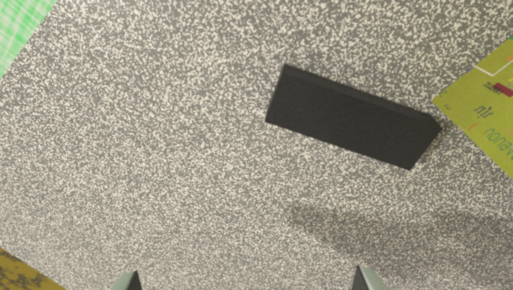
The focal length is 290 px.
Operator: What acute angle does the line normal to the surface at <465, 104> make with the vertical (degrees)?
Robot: 90
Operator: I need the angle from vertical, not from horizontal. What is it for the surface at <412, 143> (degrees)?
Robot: 90
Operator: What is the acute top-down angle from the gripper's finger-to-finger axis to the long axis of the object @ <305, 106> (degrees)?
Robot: 17
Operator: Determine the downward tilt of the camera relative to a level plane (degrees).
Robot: 58
